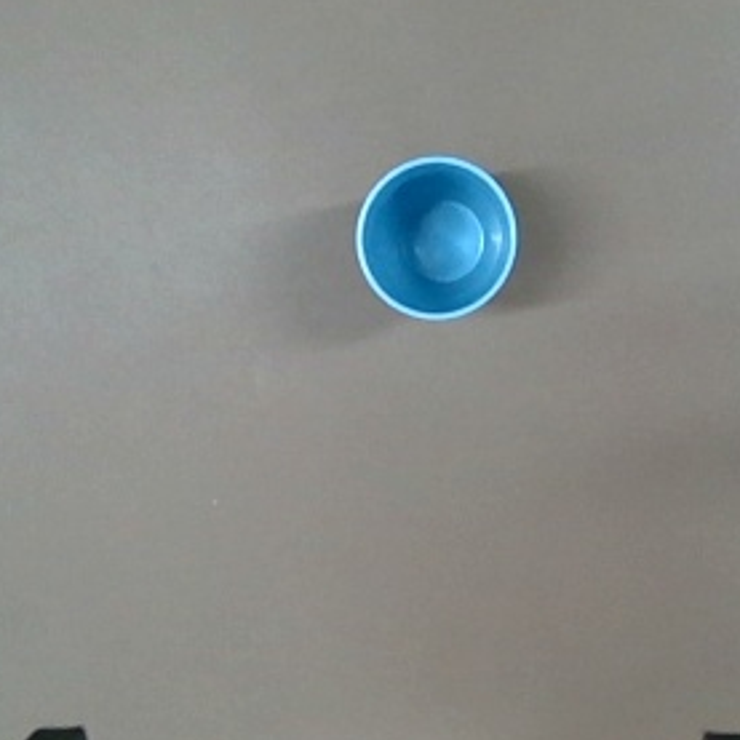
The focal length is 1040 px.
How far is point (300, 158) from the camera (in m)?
0.61
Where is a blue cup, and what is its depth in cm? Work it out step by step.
Pixel: (436, 225)
Endpoints: (356, 239), (516, 239)
Apparent span = 516 − 356 = 160 px
Physical span ≈ 8.4 cm
Distance = focal length × physical span / apparent span = 1040 × 8.4 / 160 = 54.6 cm
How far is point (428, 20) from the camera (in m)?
0.60
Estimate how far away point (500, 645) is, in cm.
64.0
